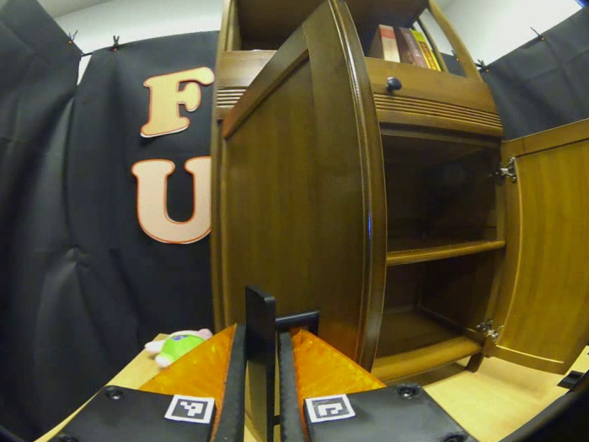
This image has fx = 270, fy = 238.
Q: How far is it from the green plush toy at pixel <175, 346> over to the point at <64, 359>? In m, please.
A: 0.498 m
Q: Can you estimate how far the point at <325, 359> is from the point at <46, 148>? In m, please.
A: 0.995 m
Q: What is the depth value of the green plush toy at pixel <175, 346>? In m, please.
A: 0.532 m
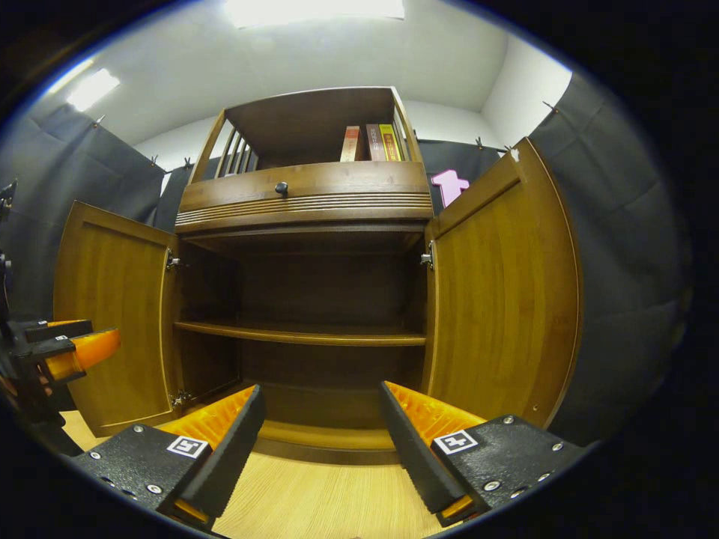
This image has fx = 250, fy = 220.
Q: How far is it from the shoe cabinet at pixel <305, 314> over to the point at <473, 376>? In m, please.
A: 0.618 m
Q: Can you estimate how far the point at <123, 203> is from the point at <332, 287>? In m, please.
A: 1.205 m
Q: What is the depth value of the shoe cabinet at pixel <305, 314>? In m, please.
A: 0.763 m
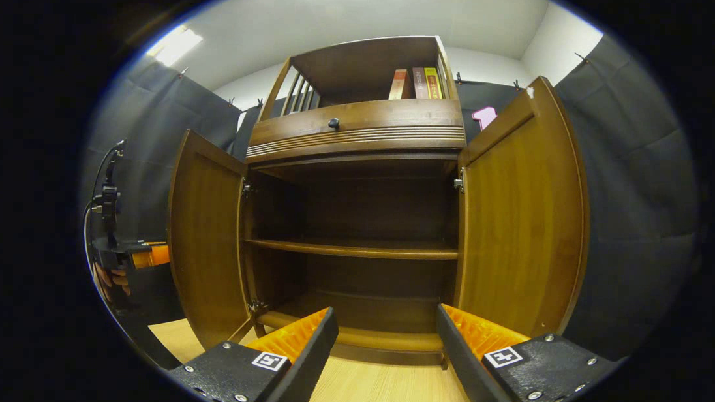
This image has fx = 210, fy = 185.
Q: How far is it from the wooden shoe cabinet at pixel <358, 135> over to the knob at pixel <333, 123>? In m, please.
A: 0.070 m
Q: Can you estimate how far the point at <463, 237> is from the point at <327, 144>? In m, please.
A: 0.380 m
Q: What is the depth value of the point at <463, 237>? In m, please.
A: 0.351 m
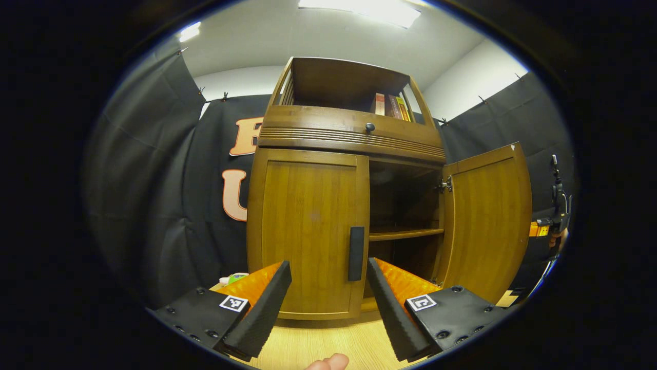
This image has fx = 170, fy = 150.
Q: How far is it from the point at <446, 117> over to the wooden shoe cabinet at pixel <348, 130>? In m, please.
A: 1.553 m
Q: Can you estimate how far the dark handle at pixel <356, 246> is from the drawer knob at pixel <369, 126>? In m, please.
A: 0.328 m
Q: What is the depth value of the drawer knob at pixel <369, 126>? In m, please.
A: 0.386 m
